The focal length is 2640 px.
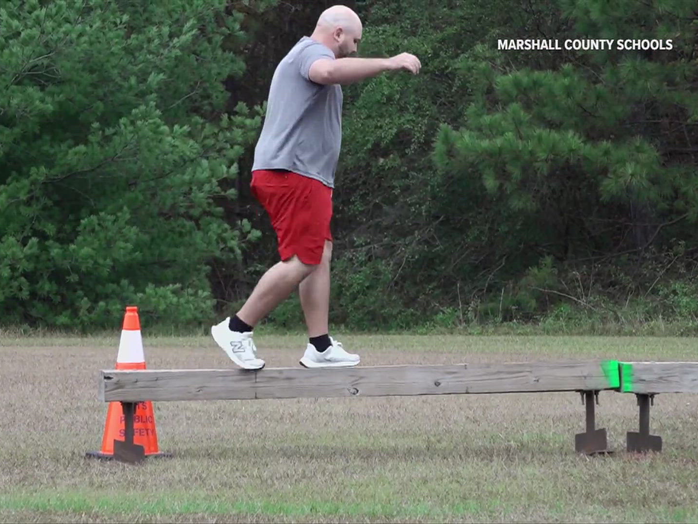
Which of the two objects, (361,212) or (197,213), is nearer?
(197,213)

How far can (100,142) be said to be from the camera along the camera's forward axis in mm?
45933

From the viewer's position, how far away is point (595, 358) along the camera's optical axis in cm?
2828

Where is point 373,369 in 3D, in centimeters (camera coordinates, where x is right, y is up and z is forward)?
(13, -55, 1363)

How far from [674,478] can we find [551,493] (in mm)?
989

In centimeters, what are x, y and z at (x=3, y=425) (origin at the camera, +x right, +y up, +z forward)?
(-222, -105, 1692)

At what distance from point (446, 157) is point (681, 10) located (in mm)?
5115

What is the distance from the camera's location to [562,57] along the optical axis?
50.5 m

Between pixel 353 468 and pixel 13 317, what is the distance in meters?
32.5

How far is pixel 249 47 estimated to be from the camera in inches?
2580

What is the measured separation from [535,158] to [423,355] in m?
15.0

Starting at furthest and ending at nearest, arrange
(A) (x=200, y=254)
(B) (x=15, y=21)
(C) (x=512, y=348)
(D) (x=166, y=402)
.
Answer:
(A) (x=200, y=254), (B) (x=15, y=21), (C) (x=512, y=348), (D) (x=166, y=402)

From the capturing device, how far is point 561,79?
147ft

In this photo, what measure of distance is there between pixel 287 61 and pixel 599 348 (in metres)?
20.0

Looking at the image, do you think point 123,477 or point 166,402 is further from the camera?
point 166,402

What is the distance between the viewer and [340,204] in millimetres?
61662

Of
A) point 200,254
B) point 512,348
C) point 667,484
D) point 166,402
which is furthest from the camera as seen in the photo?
point 200,254

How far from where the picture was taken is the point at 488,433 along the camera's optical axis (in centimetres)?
1616

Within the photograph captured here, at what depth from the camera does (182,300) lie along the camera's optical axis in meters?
46.7

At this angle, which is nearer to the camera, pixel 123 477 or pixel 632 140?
pixel 123 477

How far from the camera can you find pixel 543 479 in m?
12.4

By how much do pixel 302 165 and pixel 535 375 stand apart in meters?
1.79

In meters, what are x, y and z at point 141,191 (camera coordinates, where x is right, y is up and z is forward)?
(-3.76, 1.28, 47.79)
